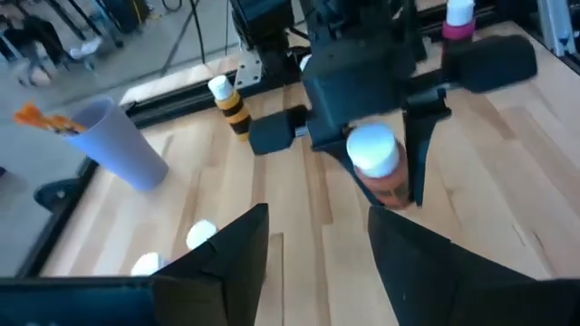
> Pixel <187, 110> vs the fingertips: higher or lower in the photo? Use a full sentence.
In the photo, pixel <187, 110> appears higher than the fingertips.
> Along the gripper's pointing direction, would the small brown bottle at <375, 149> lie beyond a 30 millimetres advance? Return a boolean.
true
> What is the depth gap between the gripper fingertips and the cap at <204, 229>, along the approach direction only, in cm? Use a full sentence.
Counting only the direction the gripper points, the cap at <204, 229> is ahead of the jaw tips by 10.9 centimetres.
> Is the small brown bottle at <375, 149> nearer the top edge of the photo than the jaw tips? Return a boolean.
True.
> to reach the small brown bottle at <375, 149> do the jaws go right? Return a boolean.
true
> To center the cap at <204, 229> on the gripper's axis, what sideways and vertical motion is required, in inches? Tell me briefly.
Move 3.2 inches to the left and 2.9 inches down.
